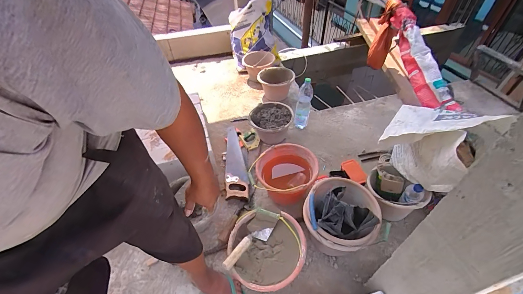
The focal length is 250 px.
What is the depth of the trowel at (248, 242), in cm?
91.5
